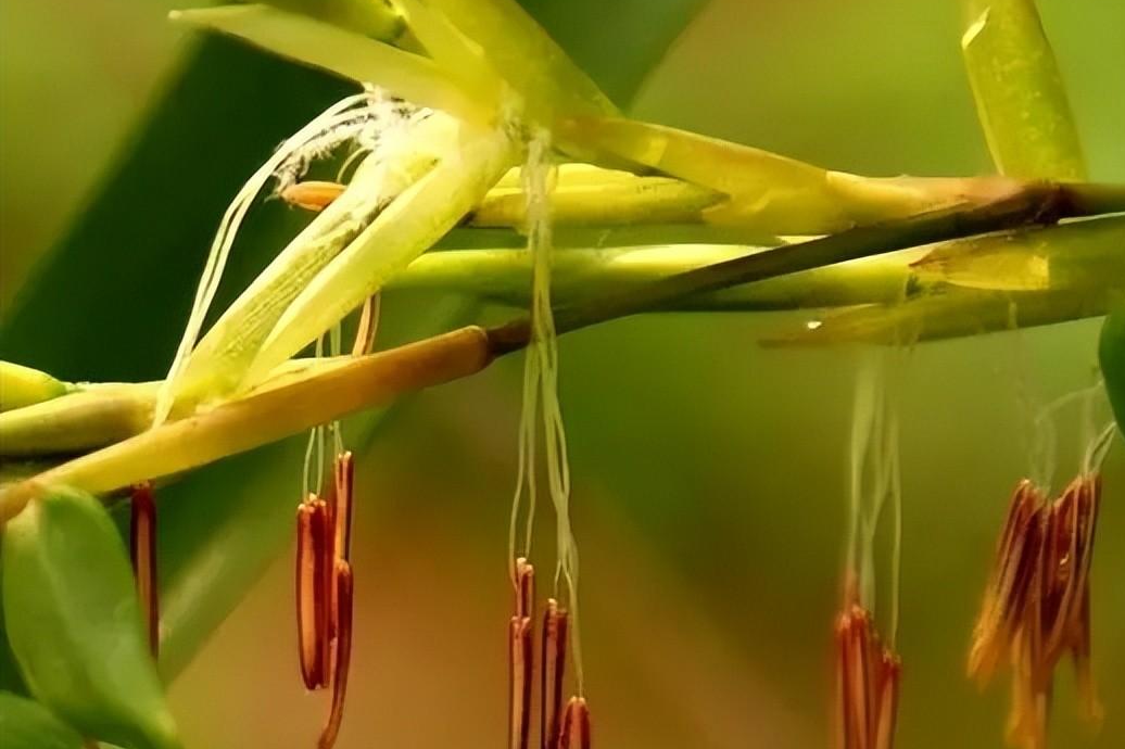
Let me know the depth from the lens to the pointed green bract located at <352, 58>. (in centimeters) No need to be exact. 5 centimeters.
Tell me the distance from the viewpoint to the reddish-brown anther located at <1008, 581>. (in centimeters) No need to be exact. 6 centimeters.
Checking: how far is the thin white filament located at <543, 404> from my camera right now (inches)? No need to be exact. 2 inches.
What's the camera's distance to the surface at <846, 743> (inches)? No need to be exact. 2 inches.
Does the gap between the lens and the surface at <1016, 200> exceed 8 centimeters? No.
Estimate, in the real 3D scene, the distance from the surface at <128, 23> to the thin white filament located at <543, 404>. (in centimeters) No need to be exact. 2 centimeters.
